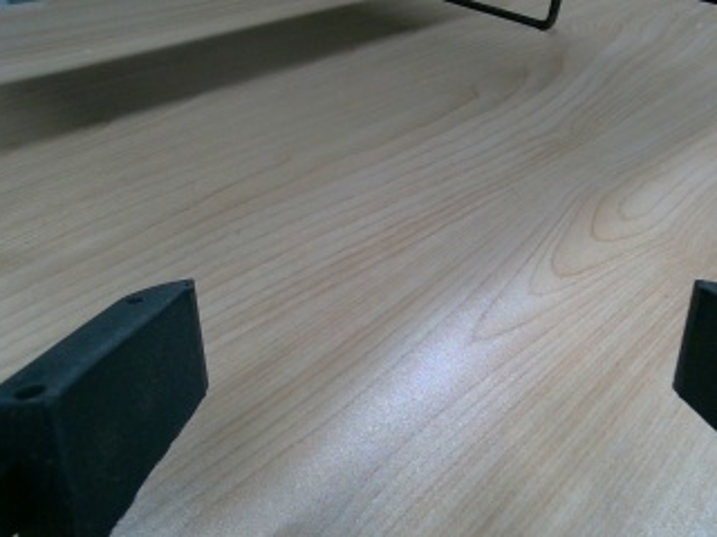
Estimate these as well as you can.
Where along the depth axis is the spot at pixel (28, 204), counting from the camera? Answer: Roughly 17.0cm
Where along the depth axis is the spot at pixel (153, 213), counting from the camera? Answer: Roughly 16.6cm
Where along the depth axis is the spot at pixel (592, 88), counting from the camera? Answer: Roughly 24.0cm
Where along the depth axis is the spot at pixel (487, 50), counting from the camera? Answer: Roughly 27.6cm
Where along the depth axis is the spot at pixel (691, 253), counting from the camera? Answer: Roughly 15.1cm
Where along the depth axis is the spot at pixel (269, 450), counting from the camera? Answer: Roughly 10.6cm
